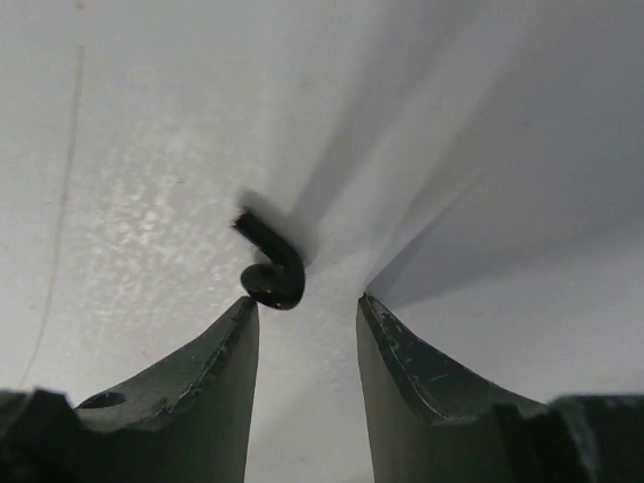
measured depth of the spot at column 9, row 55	110 millimeters
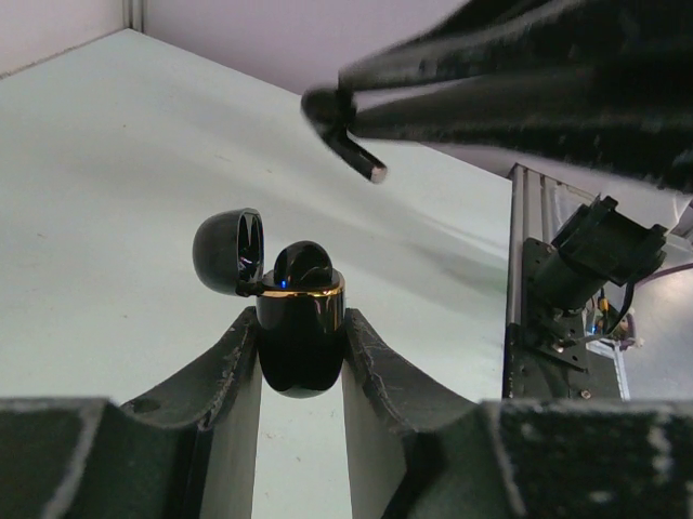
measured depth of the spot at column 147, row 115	614 millimeters
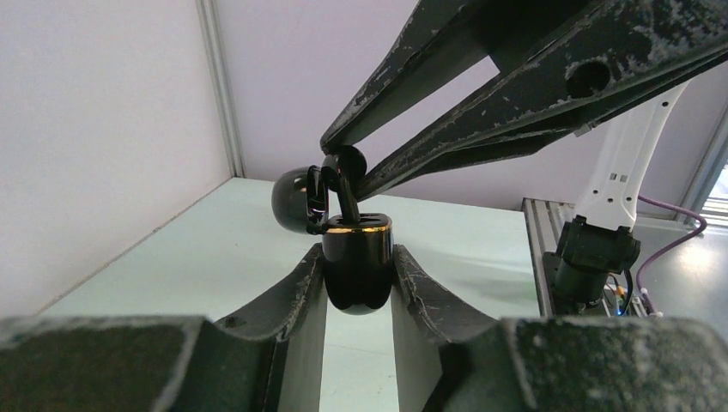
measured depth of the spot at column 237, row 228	735 millimeters
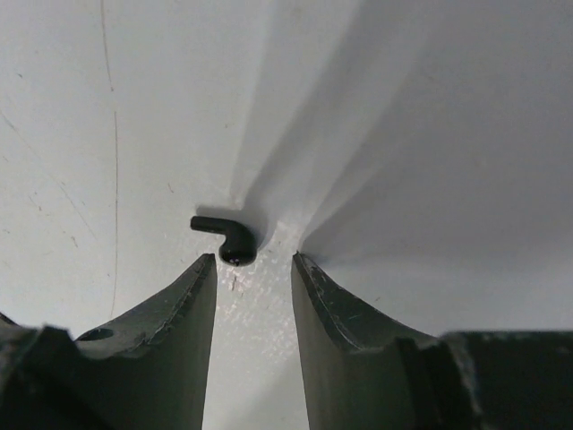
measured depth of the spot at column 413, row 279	135 millimeters
